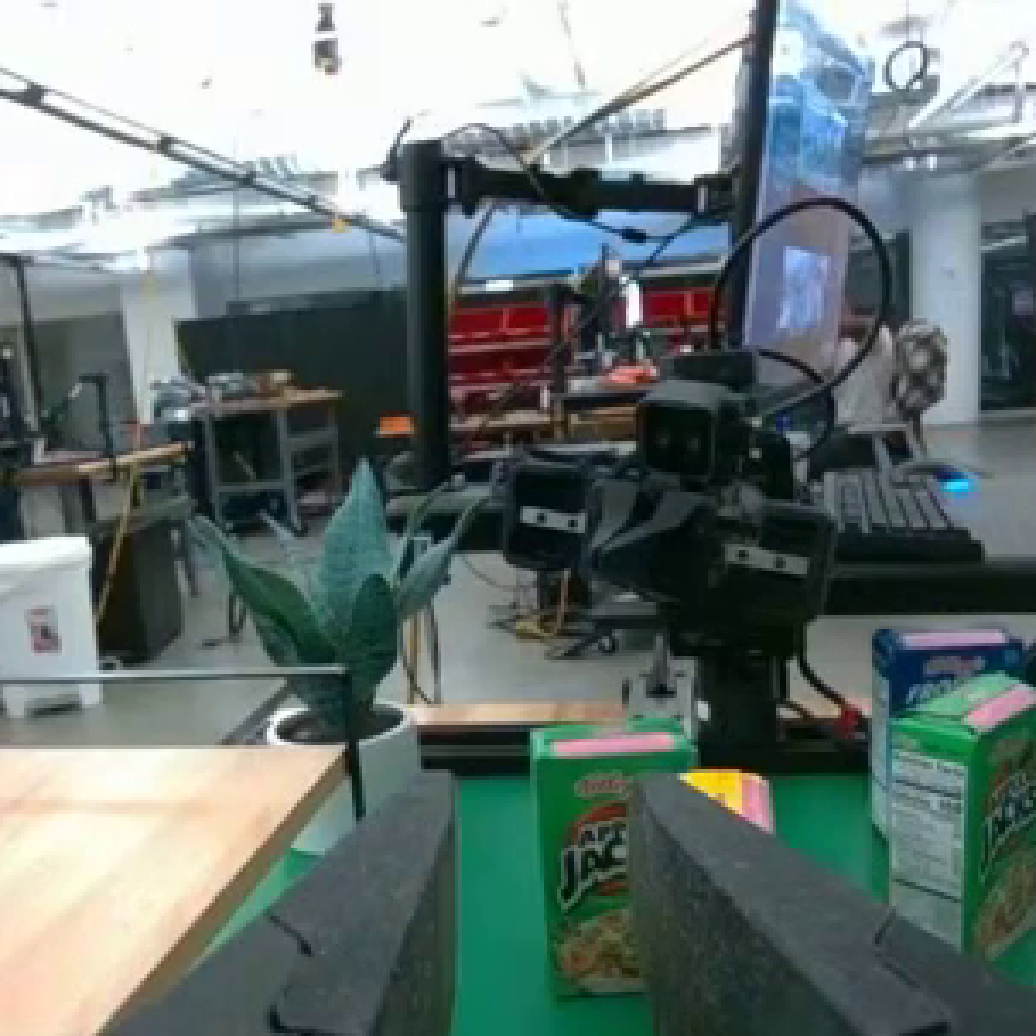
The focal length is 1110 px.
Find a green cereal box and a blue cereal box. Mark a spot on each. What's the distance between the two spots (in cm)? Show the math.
Green cereal box: pixel (589, 757), depth ≈ 49.7 cm
Blue cereal box: pixel (924, 661), depth ≈ 61.7 cm
Offset in the image plane ≈ 20.7 cm
Depth offset = 61.7 - 49.7 = 12.0 cm
Total distance = √(offset in the image plane² + depth offset²) = √(20.7² + 12.0²) = 23.9 cm
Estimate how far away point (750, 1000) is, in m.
0.074
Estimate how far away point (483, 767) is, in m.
0.831
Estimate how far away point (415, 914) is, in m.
0.074
